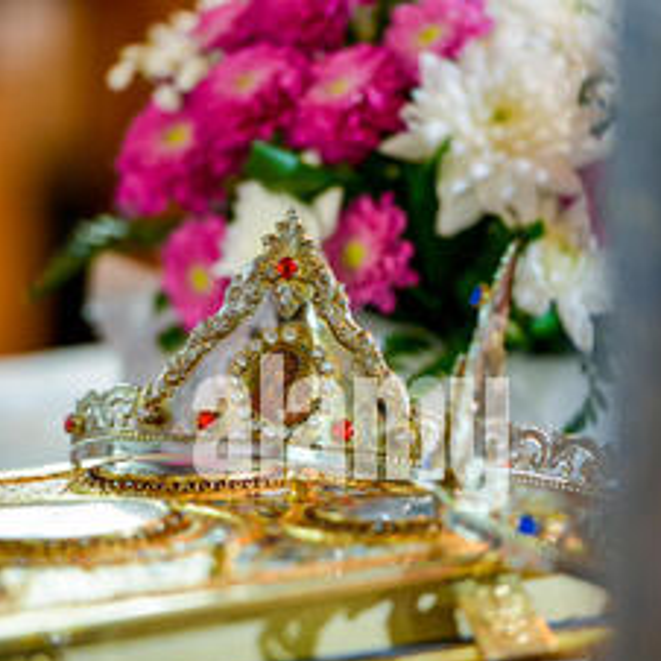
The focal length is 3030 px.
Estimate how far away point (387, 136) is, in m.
1.726
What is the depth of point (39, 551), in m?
1.217
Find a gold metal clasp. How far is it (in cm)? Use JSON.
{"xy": [504, 618], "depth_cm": 121.8}
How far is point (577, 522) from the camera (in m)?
1.225
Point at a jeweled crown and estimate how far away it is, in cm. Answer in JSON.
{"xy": [264, 372], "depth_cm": 143.1}
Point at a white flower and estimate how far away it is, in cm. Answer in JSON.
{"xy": [565, 276], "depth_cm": 163.1}
